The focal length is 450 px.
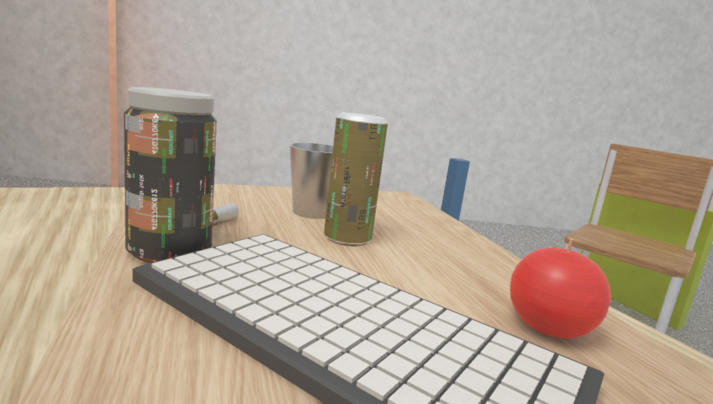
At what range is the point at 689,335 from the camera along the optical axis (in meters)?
2.16

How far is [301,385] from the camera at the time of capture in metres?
0.24

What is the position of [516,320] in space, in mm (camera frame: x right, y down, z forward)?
(126, 93, 352)

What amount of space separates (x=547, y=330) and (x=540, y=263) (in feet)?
0.15

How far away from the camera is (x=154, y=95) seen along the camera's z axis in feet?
1.10

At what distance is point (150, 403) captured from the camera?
22.0 centimetres

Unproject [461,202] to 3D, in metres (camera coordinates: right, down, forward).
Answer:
(0.460, 0.002, 1.959)

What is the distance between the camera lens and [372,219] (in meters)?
0.47

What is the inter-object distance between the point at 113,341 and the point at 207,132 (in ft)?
0.56

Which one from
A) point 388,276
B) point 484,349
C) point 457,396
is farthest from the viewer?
point 388,276

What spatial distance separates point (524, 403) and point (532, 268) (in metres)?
0.12

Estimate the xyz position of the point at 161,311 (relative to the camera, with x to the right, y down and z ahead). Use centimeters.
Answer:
(-13.2, 7.4, 30.2)

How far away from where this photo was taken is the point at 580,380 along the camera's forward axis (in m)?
0.25

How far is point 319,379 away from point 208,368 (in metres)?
0.07

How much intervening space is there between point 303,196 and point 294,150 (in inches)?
2.21

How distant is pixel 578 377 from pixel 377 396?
122 millimetres

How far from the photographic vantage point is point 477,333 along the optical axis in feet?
0.95

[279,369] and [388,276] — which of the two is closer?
[279,369]

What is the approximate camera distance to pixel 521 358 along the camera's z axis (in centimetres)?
26.8

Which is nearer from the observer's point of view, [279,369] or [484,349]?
[279,369]

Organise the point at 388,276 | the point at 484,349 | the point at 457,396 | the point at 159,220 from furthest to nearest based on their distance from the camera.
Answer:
the point at 388,276, the point at 159,220, the point at 484,349, the point at 457,396

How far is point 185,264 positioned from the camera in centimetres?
34.0

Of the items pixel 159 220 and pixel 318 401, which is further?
pixel 159 220
